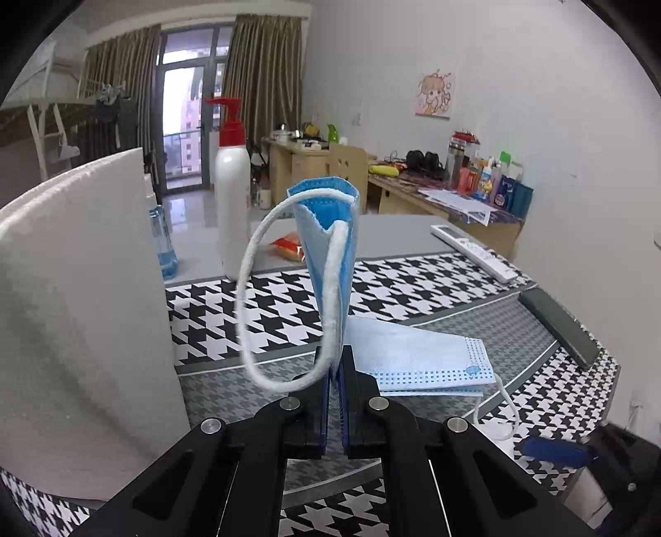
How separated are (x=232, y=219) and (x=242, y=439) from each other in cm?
22.0

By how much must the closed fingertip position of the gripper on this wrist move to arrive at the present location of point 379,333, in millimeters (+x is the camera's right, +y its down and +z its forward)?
(26, -10, 7)

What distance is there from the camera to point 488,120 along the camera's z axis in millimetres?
867

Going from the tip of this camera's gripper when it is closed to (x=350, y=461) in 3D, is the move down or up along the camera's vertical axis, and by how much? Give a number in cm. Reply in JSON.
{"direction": "down", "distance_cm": 7.6}

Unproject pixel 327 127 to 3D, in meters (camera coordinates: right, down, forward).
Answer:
(-0.056, -1.753, 2.377)

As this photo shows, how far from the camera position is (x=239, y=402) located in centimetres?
16.2

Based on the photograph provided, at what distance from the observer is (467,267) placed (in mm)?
369

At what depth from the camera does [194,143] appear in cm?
281.9

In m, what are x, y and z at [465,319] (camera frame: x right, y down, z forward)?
(0.153, 0.036, 0.263)

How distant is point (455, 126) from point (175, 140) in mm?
3522

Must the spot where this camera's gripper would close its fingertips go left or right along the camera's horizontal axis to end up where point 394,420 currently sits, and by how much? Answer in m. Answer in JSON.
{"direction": "right", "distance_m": 0.019}

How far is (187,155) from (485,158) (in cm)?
365.3

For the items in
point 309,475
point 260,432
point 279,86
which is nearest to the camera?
point 260,432

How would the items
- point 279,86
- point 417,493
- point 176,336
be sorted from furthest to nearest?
point 279,86 → point 176,336 → point 417,493

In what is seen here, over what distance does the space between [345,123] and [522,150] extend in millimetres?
1743

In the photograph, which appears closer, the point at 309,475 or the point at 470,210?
the point at 309,475

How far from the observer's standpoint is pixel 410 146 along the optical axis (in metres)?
1.417

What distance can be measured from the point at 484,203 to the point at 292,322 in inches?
39.08

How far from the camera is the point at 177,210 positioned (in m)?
2.519

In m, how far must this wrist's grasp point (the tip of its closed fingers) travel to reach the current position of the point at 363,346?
0.017

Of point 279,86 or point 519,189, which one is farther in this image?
point 279,86

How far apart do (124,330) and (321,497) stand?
0.137 m

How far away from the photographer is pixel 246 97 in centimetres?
258.6

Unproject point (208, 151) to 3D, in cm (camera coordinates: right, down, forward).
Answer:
(-177.9, -195.4, 294.4)

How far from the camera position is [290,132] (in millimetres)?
2445

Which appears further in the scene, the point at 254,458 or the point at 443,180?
the point at 443,180

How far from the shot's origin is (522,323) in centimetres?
26.6
